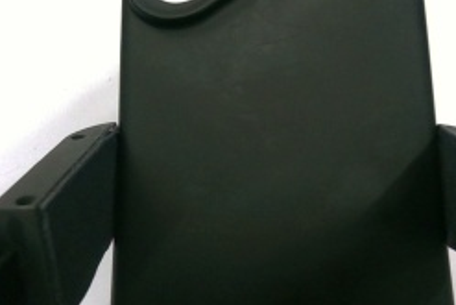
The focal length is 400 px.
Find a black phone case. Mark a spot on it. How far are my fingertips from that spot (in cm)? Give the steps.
Where the fingertips would meet: at (276, 145), depth ≈ 11.4 cm
Black phone case: at (281, 233), depth ≈ 8.6 cm
Forward = object depth - fingertip depth = 8.6 - 11.4 = -2.8 cm
Right of the fingertips ≈ -0.1 cm
Down from the fingertips ≈ 1.7 cm
Total distance = √(forward² + right² + down²) = √((-2.8)² + (-0.1)² + 1.7²) = 3.3 cm
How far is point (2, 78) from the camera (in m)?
0.18
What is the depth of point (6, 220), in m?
0.06
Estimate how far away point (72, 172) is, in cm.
7.5
